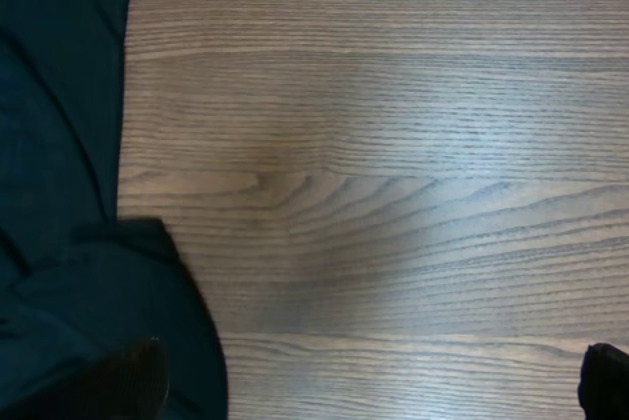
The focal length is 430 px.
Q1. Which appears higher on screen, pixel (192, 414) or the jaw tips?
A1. The jaw tips

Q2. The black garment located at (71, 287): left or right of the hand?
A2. Left

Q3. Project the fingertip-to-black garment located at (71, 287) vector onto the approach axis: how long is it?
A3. Around 0.187 m

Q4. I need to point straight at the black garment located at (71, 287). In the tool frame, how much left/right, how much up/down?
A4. Left by 0.224 m; down by 0.119 m

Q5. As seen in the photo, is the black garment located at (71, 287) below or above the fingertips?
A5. Above

